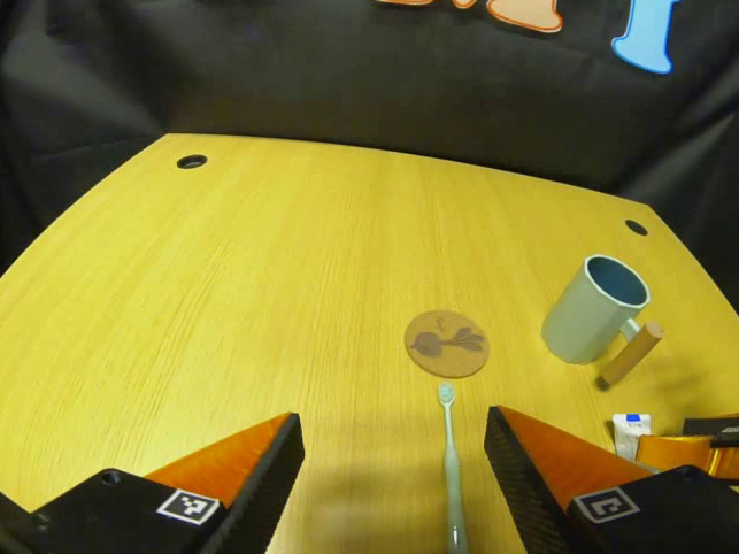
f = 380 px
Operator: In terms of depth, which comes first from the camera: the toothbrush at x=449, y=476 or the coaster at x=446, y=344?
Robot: the toothbrush
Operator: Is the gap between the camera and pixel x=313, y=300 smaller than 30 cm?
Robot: no
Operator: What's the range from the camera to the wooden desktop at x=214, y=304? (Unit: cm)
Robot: 33.7 cm
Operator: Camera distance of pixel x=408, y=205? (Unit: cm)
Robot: 51.9 cm
